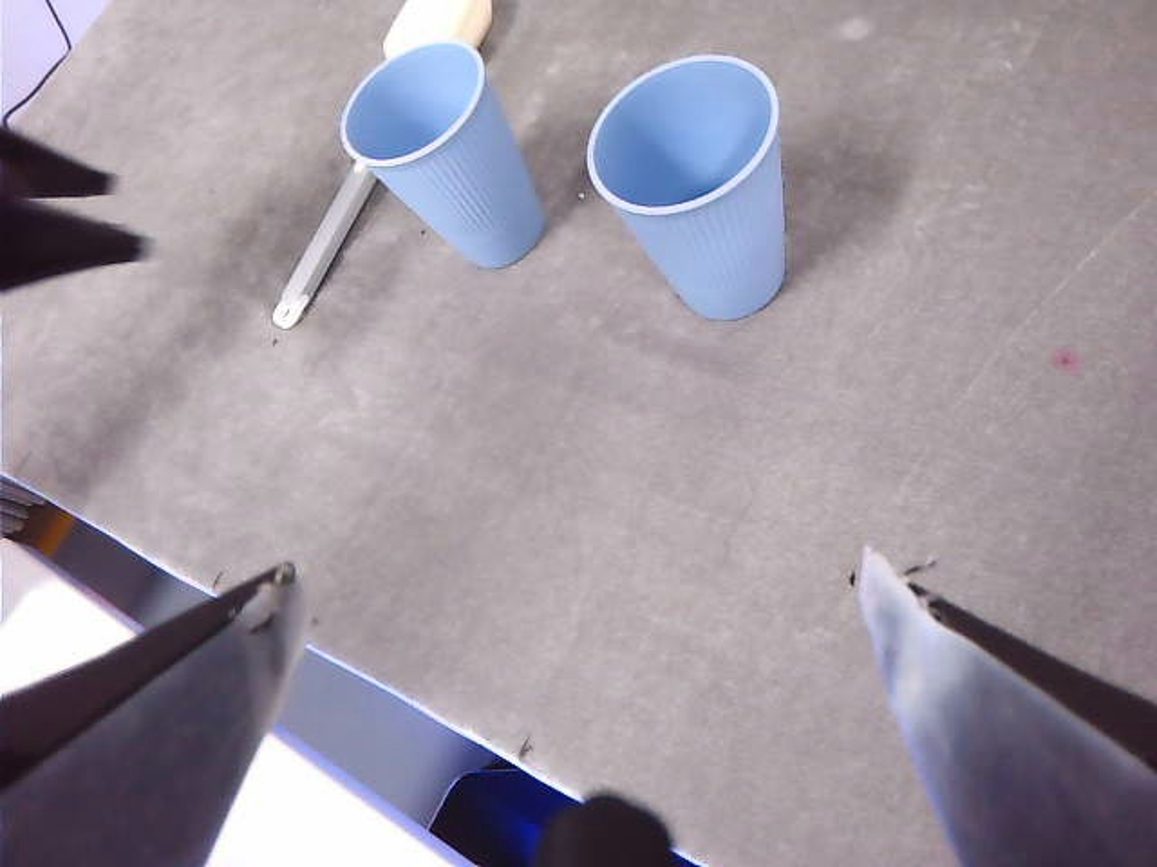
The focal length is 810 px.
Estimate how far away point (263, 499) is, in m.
0.485
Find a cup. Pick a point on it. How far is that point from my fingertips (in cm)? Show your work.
Where the fingertips would meet: pixel (592, 587), depth ≈ 13.4 cm
Cup: pixel (423, 121), depth ≈ 45.6 cm
Forward = object depth - fingertip depth = 45.6 - 13.4 = 32.2 cm
Right of the fingertips ≈ -9.4 cm
Down from the fingertips ≈ -19.9 cm
Distance = √(forward² + right² + down²) = √(32.2² + (-9.4)² + (-19.9)²) = 39.0 cm
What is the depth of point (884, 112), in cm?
44.2
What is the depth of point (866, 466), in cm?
36.6
